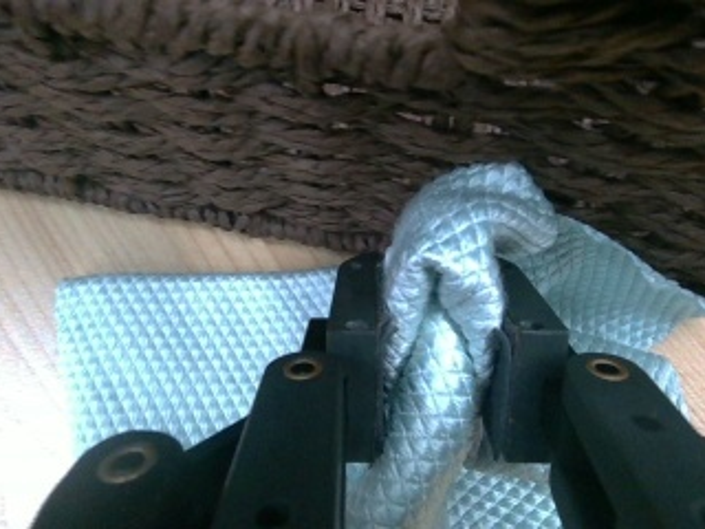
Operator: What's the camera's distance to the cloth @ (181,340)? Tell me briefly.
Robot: From the lens, the cloth @ (181,340) is about 0.102m away.
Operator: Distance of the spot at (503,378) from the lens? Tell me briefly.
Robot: From where the picture was taken, the spot at (503,378) is about 0.075m away.
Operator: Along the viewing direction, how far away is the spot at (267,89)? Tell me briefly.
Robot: From the lens, the spot at (267,89) is about 0.079m away.
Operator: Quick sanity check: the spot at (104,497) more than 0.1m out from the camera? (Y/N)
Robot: N.
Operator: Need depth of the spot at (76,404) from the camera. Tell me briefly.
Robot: In this image, the depth of the spot at (76,404) is roughly 0.101m.
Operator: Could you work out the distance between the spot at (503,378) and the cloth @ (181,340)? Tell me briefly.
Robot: Straight-line distance, the spot at (503,378) to the cloth @ (181,340): 0.065m.
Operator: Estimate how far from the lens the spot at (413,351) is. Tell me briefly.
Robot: In this image, the depth of the spot at (413,351) is roughly 0.083m.
